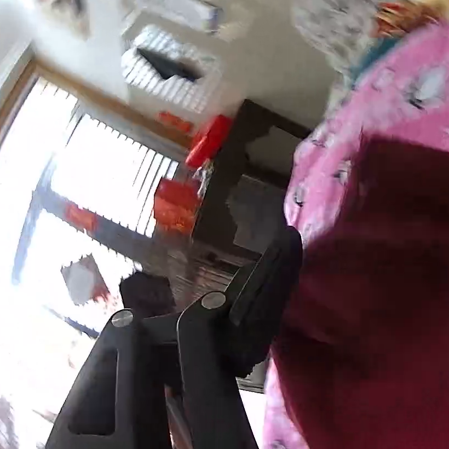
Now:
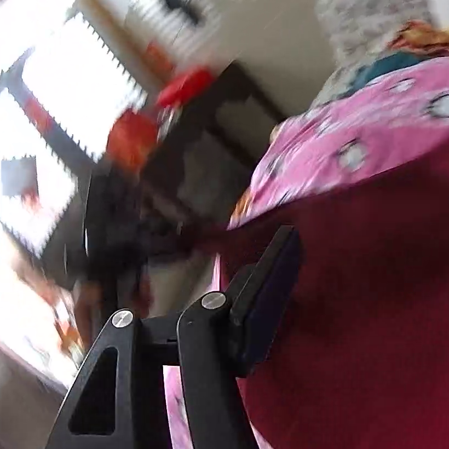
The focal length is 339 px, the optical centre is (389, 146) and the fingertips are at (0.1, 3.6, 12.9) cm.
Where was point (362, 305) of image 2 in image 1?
[386, 327]
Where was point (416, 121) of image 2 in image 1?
[404, 115]
